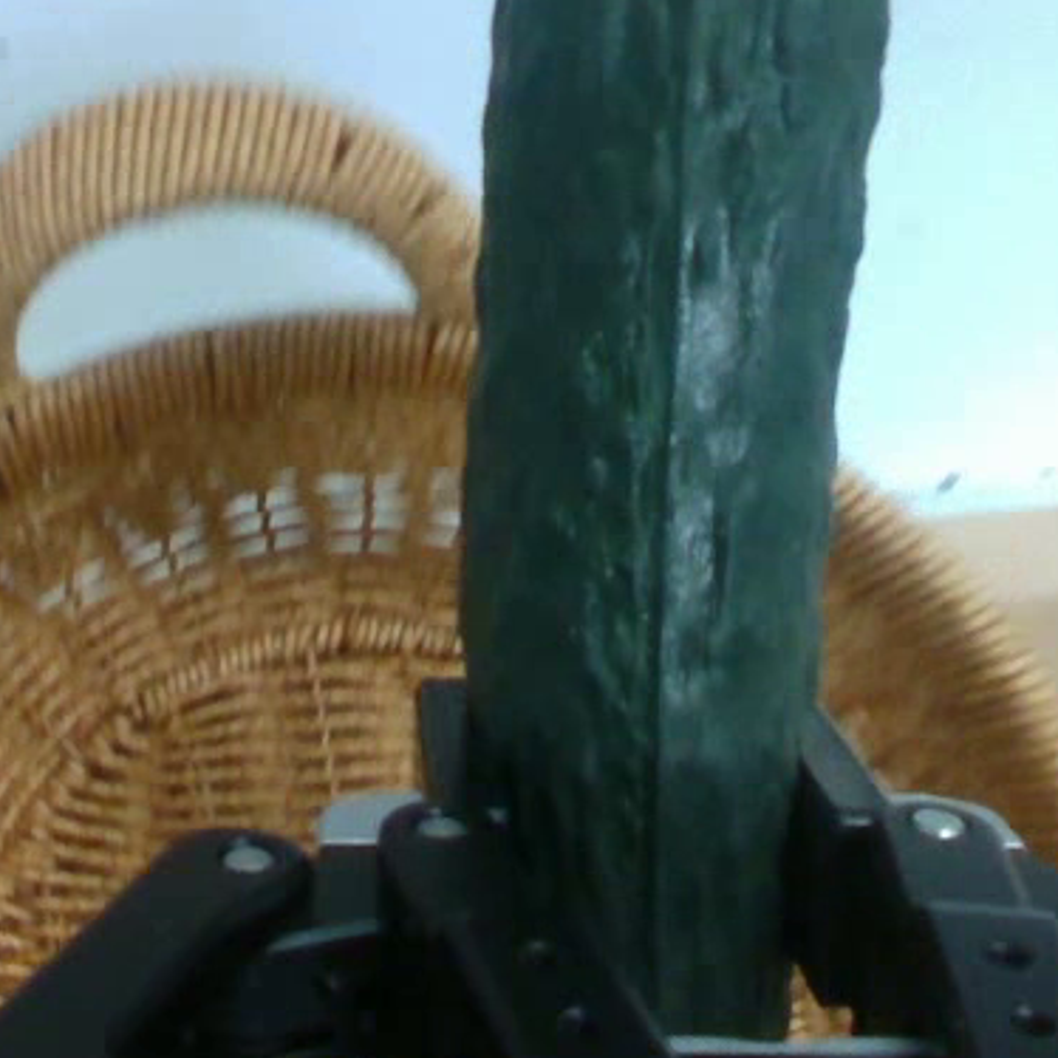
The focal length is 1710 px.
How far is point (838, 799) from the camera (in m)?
0.14
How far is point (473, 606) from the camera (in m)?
0.15
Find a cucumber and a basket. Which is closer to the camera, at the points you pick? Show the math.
Cucumber: at (691, 12), depth ≈ 13.3 cm
Basket: at (145, 609), depth ≈ 36.2 cm
Depths: 13.3 < 36.2
Closer to the camera: cucumber
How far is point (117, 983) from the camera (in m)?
0.11
